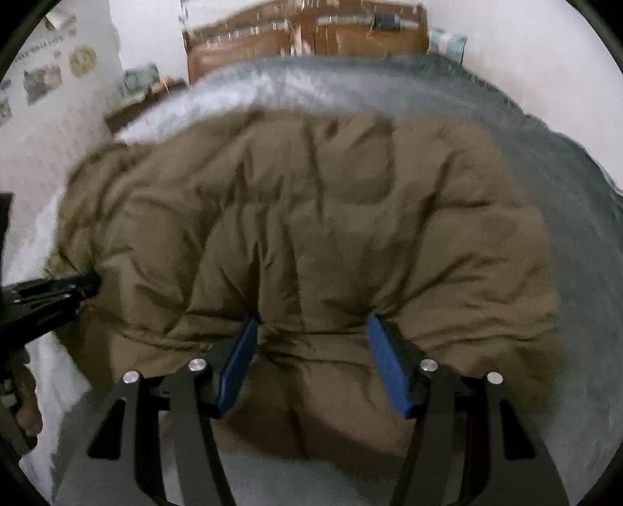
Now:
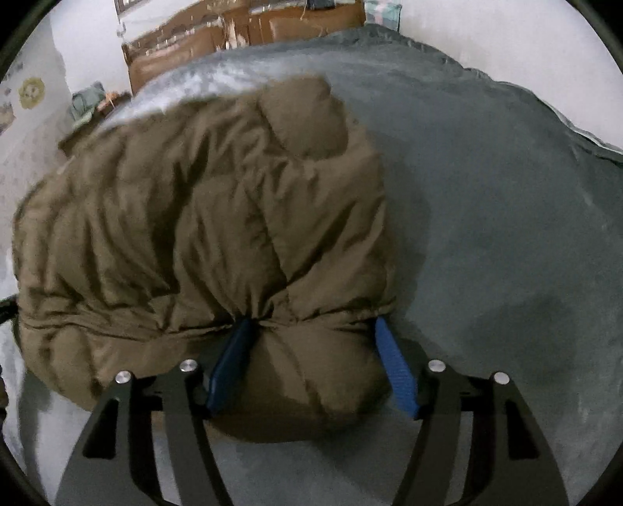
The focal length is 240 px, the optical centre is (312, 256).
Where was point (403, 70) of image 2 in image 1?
[479, 112]
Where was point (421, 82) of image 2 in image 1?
[499, 129]
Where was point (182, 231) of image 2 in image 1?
[429, 263]
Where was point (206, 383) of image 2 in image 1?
on the gripper
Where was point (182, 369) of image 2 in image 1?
on the gripper
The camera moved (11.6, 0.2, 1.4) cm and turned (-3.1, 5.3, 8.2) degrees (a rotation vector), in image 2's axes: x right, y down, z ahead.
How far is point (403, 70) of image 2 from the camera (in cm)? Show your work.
Same point in image 1: (479, 112)
Lens distortion: too large to triangulate
Depth ≈ 44.2 cm
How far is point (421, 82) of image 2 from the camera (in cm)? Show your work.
Same point in image 1: (499, 129)
Lens distortion: too large to triangulate
Depth ≈ 37.4 cm
